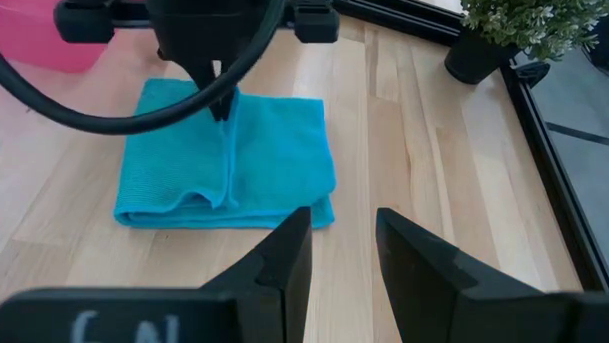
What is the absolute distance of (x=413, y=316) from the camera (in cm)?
7.6

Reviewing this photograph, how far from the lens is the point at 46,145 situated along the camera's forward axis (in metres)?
0.280

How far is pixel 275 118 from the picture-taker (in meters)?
0.354

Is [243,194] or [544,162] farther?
[544,162]

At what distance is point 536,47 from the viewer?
0.364 m

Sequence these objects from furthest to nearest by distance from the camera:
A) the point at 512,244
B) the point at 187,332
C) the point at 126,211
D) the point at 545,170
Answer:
the point at 545,170, the point at 512,244, the point at 126,211, the point at 187,332

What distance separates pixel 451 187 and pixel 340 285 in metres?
0.185

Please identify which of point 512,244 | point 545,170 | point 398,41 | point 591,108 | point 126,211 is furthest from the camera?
point 591,108

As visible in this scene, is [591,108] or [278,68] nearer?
[278,68]

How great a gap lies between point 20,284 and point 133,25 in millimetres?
196

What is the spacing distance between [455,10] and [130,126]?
0.641 metres

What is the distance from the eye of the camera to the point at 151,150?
0.934ft

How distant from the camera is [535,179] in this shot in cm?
41.8

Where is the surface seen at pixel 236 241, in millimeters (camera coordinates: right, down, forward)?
(-58, 60, 278)

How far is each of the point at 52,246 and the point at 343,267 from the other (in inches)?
9.06

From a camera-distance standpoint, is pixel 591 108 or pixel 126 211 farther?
pixel 591 108

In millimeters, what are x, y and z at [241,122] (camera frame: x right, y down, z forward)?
(-66, -51, 342)

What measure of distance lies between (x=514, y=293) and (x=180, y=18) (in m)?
0.186

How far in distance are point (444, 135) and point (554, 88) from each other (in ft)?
8.485

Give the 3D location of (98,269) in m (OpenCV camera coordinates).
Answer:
(-0.153, 0.073, 0.241)

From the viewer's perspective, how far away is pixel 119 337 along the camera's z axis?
38mm

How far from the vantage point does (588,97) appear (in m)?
2.370

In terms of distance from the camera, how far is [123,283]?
0.241 m
